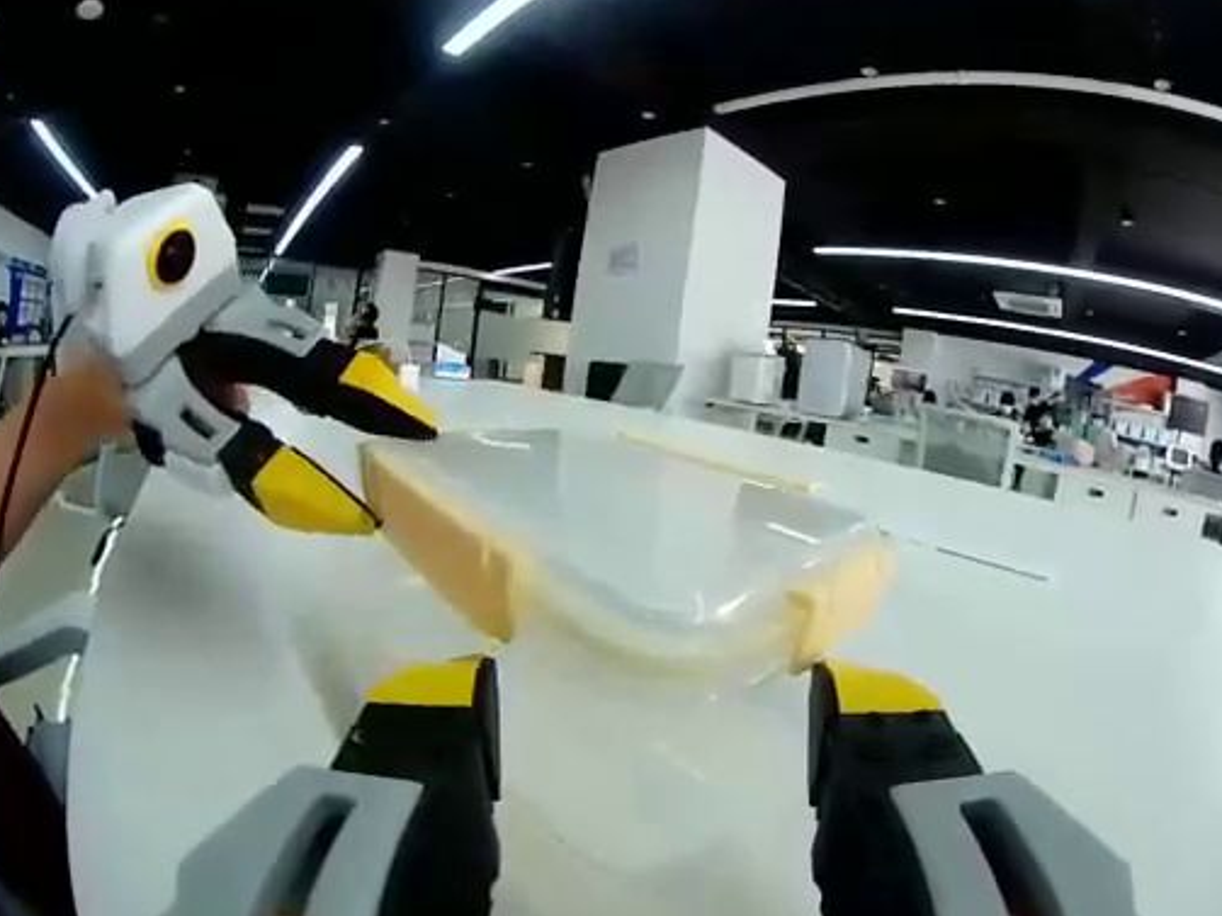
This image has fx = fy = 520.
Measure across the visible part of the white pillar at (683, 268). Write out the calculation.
Physical span ≈ 141.5 cm
Edges: (580, 254), (773, 281)
Span in pixels = √((773 - 580)² + (281 - 254)²) = 195 px
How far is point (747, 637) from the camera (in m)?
0.091
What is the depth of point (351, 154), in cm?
336.6
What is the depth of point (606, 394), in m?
3.101
